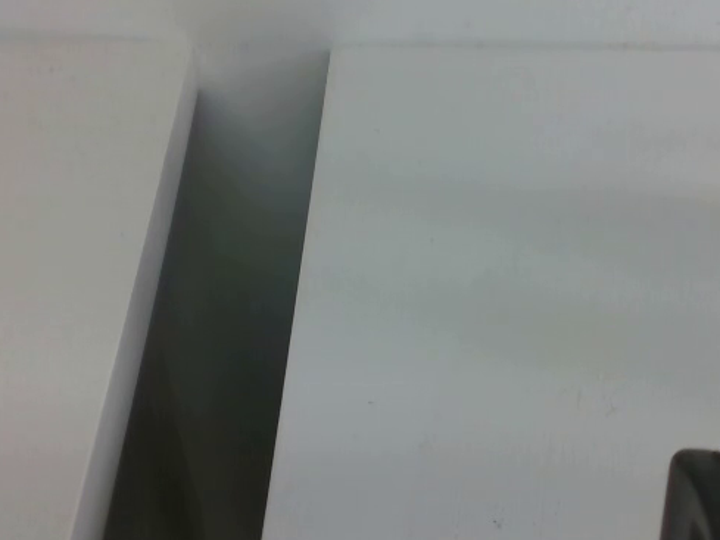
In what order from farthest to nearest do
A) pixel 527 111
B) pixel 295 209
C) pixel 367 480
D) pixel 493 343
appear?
pixel 295 209
pixel 527 111
pixel 493 343
pixel 367 480

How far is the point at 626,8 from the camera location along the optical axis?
0.58m

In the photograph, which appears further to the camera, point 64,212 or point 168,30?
point 168,30

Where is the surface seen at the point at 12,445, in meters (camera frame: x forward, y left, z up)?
(0.335, 0.129, -0.065)

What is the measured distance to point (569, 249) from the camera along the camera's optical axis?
421mm

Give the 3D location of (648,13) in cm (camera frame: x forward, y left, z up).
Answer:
(58.3, -18.8, 16.7)

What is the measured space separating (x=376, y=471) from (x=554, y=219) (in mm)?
180

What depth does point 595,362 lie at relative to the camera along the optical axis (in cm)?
36.0

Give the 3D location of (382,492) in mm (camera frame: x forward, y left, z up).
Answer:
(311, -8, -78)

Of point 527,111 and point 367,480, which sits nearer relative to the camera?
point 367,480

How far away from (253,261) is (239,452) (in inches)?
9.04

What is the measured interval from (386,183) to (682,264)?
0.15 m

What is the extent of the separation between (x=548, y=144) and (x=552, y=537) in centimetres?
26.1

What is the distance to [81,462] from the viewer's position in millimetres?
328

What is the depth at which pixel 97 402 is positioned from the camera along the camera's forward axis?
353 mm

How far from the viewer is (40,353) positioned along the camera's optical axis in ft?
1.23

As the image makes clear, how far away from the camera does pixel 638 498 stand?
0.31 meters

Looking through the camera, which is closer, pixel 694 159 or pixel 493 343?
pixel 493 343

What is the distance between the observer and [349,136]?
0.51 m

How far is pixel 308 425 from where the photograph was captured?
0.34 m

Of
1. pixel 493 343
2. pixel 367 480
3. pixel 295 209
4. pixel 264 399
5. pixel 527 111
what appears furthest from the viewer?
pixel 264 399

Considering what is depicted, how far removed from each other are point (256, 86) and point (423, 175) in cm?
19.6

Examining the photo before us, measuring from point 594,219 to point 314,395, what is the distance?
0.584 feet
